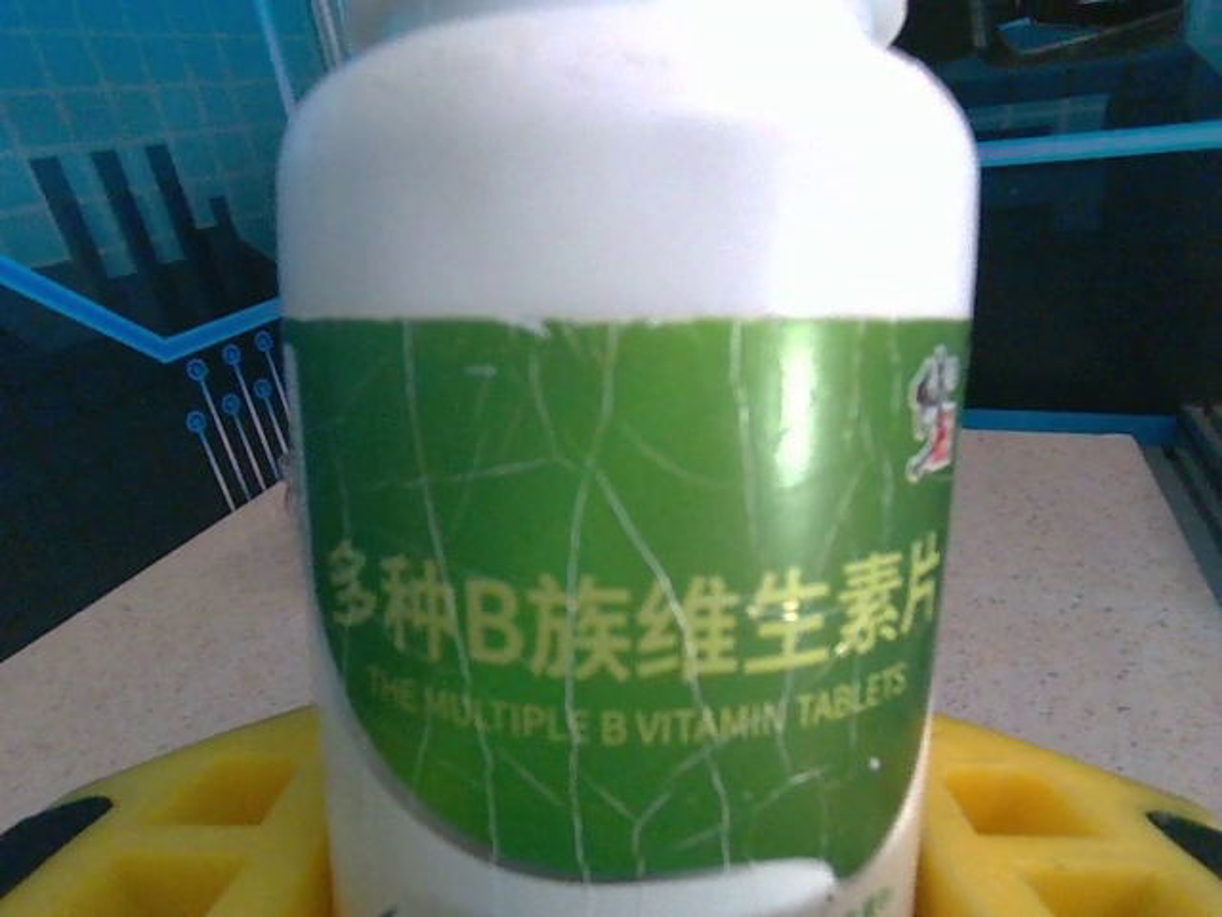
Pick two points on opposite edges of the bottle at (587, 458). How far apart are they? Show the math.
Physical span ≈ 4.7 cm
Edge pixels: (298, 458), (951, 458)
Span in pixels = 951 - 298 = 653 px
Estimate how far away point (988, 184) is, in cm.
57.9
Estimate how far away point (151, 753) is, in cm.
39.3
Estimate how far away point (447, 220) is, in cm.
4.5
